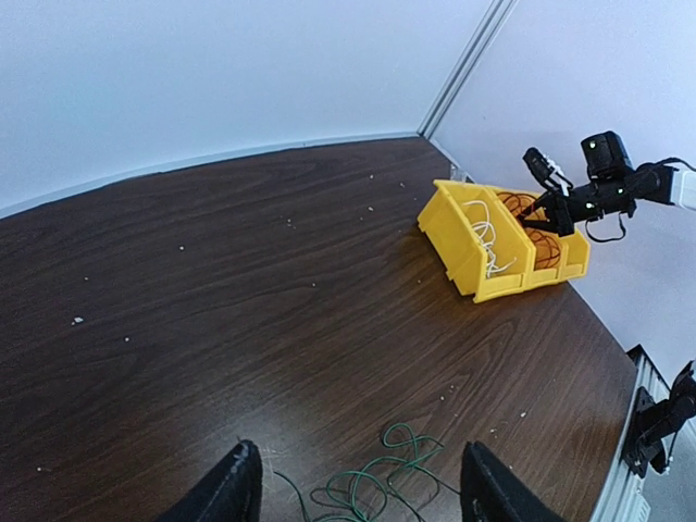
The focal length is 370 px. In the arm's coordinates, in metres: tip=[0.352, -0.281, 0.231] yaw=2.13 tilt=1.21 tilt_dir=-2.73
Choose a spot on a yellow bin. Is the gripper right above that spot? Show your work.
Yellow bin: pixel (446, 220)
Going straight down, the gripper lands at: (261, 512)
Offset right in the picture: about 0.186 m
Offset up in the picture: about 0.366 m
Picture right, in the arm's axes = (cos(yaw), sin(yaw)) = (cos(2.13), sin(2.13)) = (-0.531, 0.848)
Picture up, in the arm's axes = (-sin(yaw), cos(yaw)) = (-0.848, -0.531)
Move = offset right * picture right + offset up * picture up = 0.186 * (-0.531, 0.848) + 0.366 * (-0.848, -0.531) = (-0.409, -0.037) m
New position = tip + move = (0.352, -0.281) + (-0.409, -0.037) = (-0.057, -0.318) m
Length of the move = sqrt((-0.409)^2 + (-0.037)^2) = 0.411 m
Lined up (within 0.02 m)? 0.411 >= 0.02, so no
